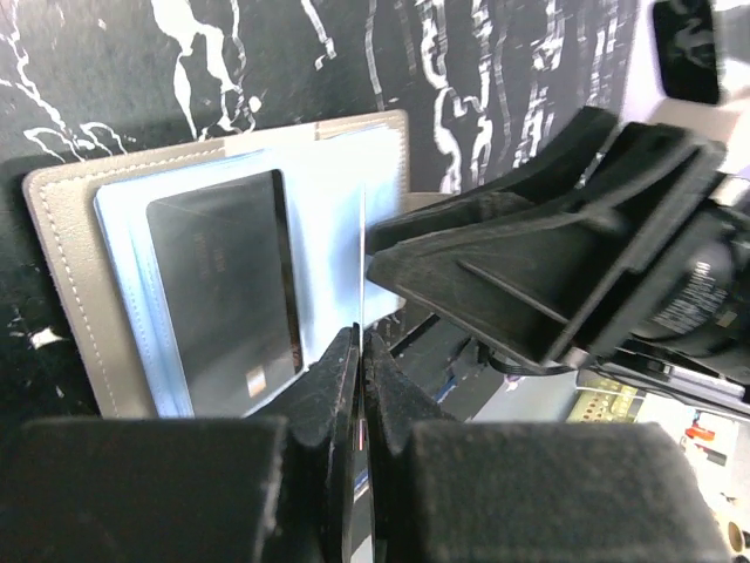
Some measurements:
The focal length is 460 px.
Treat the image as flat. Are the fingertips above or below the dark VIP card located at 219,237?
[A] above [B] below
B

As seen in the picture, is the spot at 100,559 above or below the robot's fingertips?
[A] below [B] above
A

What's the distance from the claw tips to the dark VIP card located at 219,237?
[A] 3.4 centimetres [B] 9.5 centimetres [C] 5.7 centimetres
C

